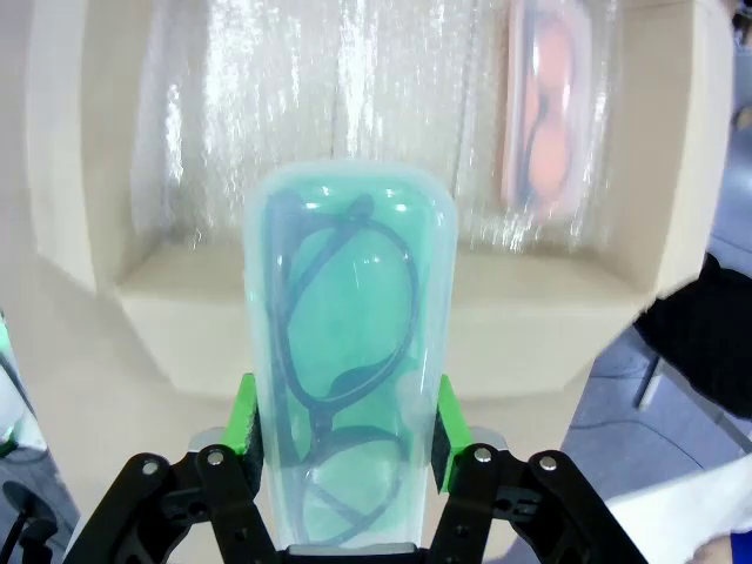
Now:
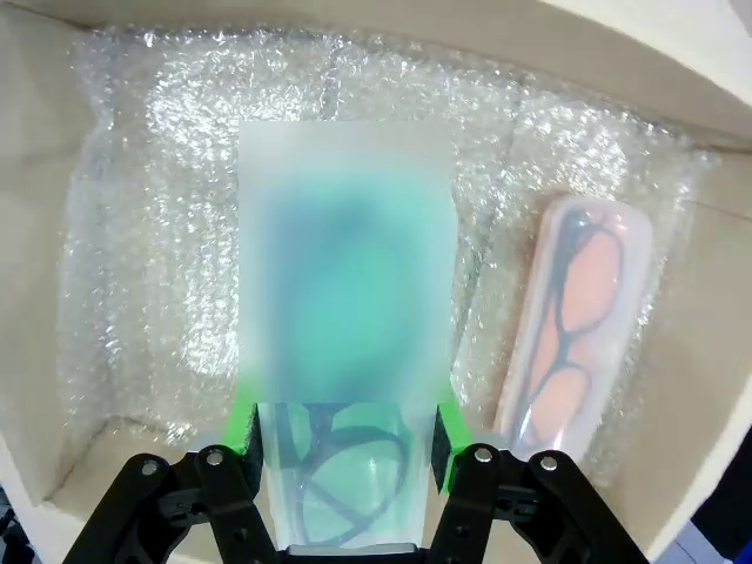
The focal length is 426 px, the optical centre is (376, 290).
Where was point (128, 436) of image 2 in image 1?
[185, 246]
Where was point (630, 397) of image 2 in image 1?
[611, 156]
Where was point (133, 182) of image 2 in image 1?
[197, 15]
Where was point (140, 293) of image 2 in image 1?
[201, 101]
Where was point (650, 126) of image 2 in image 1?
out of view
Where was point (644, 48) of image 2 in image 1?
out of view
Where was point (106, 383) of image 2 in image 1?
[165, 193]
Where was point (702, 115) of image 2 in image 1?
out of view
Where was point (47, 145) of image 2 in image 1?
out of view
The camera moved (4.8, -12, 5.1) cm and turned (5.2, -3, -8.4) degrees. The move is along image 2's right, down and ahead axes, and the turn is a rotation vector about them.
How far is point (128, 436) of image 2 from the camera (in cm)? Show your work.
In image 1: (185, 246)
Lens distortion: too large to triangulate
Depth ≈ 23.8 cm
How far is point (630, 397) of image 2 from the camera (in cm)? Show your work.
In image 1: (611, 156)
Lens distortion: too large to triangulate
Depth ≈ 23.6 cm
